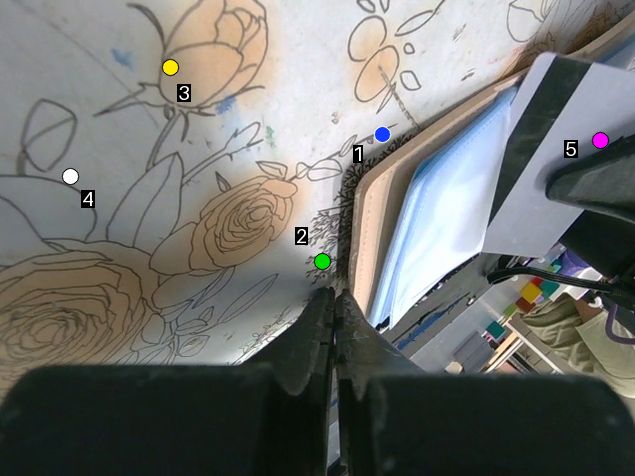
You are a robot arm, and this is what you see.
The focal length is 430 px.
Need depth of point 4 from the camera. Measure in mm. 62
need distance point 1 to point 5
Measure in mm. 95
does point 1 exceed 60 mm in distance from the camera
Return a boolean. true
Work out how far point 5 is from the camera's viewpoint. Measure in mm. 148
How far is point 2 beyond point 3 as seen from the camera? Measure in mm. 73
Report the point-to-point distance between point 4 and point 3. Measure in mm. 21
